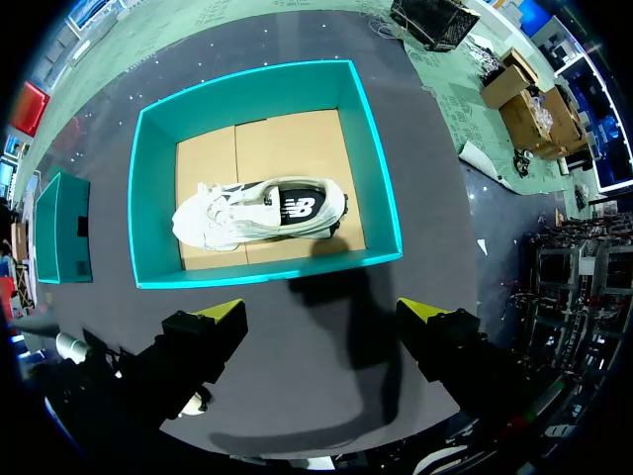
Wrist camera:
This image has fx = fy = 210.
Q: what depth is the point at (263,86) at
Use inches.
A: 10.9 inches
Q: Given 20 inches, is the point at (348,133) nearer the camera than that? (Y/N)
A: Y
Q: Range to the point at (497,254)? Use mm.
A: 1228 millimetres
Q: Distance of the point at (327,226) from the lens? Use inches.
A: 10.9 inches
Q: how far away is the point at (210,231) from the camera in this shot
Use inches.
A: 10.9 inches
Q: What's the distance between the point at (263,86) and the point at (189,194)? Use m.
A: 0.245 metres
